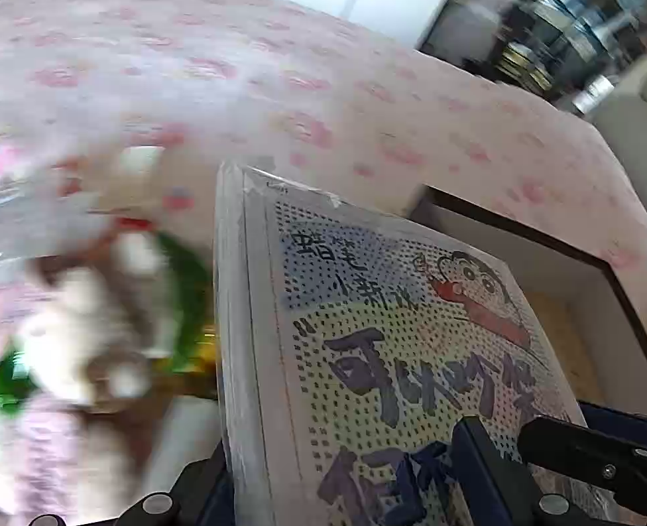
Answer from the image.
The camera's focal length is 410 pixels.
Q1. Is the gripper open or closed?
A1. The gripper is open.

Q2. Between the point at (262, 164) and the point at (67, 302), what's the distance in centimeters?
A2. Approx. 30.3 centimetres

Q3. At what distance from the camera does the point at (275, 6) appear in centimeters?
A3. Approx. 96.6 centimetres

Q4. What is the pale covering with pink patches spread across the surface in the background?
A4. A patterned tablecloth

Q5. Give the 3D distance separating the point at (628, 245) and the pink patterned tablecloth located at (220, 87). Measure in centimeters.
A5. Approx. 70.5 centimetres

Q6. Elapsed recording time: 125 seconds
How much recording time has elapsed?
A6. The elapsed recording time is 125 seconds.

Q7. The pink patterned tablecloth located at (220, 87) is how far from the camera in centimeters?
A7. Approx. 53.7 centimetres

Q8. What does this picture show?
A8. A plastic-wrapped item with a cartoon face and Chinese characters is near black gripper fingers, with an open box and blurry colorful objects on a pink patterned cloth.

